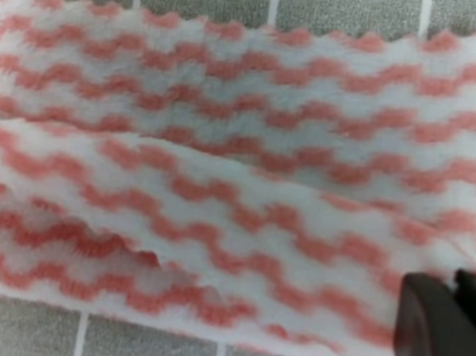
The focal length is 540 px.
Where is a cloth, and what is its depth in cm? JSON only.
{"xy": [231, 184], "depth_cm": 15.8}
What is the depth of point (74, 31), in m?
0.19
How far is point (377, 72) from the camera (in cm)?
16.7
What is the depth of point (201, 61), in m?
0.18
